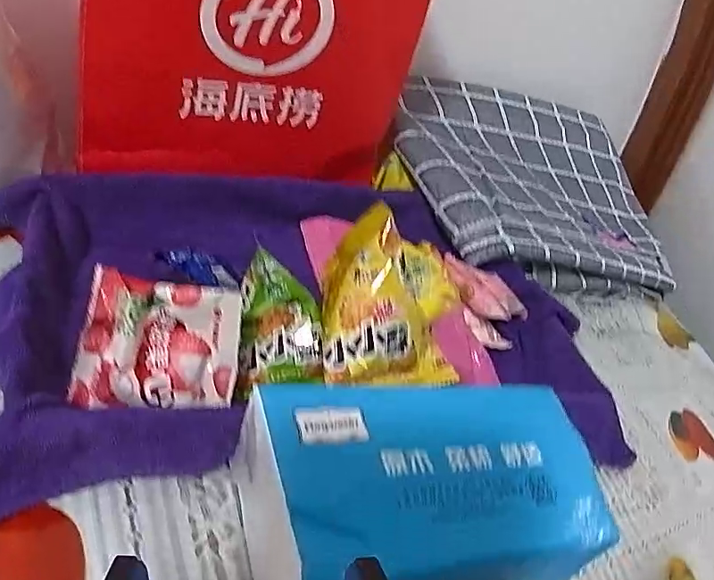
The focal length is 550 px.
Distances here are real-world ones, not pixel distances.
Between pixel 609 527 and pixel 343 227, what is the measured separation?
8.30 inches

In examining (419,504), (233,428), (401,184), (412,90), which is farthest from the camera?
(412,90)

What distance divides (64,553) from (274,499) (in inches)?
3.60

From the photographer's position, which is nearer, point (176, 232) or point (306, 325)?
point (306, 325)

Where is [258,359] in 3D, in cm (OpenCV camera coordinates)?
(-4.7, 3.3, 25.6)

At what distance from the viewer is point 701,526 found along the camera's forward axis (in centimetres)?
31.5

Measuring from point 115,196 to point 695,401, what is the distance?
1.678 ft

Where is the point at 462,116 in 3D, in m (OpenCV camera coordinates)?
(0.109, -0.175, 0.524)

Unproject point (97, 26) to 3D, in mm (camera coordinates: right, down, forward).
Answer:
(-141, -170, 280)

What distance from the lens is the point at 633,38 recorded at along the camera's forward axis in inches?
23.66

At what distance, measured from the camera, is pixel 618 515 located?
29.5 centimetres

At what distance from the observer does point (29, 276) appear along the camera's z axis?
24.1 cm

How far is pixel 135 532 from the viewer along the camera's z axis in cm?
19.3

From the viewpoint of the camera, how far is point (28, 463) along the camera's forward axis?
0.176 m

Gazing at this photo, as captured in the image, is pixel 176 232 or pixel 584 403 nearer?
pixel 584 403

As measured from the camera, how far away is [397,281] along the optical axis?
0.246 m

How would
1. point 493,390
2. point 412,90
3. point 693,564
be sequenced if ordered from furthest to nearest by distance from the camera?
point 412,90
point 693,564
point 493,390

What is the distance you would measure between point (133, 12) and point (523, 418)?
1.006ft

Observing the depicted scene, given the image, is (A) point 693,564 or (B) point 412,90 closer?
(A) point 693,564

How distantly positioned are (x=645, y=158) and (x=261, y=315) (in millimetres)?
672

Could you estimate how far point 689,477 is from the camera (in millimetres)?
351

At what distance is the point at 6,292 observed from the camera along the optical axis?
0.767 ft

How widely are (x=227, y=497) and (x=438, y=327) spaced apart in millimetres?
141
